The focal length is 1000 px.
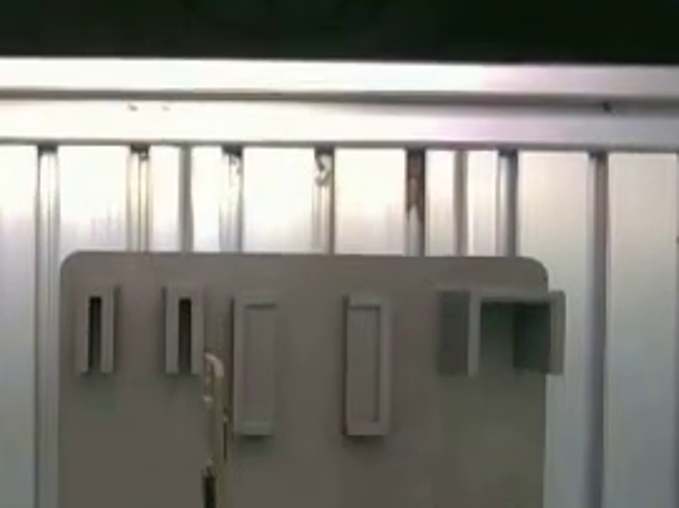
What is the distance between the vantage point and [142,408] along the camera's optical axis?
0.411m

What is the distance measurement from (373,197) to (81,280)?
0.130 metres

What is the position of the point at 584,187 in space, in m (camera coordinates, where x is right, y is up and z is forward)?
(0.104, 0.028, 0.460)

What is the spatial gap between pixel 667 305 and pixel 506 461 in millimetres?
100

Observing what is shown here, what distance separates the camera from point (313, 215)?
0.437m

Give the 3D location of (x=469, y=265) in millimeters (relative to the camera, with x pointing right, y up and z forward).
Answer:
(53, -5, 442)

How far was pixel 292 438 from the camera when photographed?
0.423m

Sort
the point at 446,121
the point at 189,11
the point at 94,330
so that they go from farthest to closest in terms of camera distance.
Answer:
the point at 189,11 > the point at 446,121 > the point at 94,330

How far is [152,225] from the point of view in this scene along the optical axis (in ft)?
1.391

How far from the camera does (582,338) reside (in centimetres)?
45.7

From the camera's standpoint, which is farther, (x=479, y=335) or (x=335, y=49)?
(x=335, y=49)

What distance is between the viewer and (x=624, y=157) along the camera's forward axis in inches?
18.30

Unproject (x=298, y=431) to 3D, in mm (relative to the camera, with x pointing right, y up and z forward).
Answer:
(-18, -75, 423)

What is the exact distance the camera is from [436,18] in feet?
4.328

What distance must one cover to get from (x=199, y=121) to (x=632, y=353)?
0.701 ft

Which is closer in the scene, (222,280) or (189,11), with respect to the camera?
(222,280)

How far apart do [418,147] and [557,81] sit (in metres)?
0.066

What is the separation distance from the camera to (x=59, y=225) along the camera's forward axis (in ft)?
1.367

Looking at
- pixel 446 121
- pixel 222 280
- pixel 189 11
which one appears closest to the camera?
pixel 222 280

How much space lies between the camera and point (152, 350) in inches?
16.24

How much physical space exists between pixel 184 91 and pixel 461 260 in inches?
5.44

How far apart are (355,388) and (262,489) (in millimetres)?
58

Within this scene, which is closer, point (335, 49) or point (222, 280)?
point (222, 280)
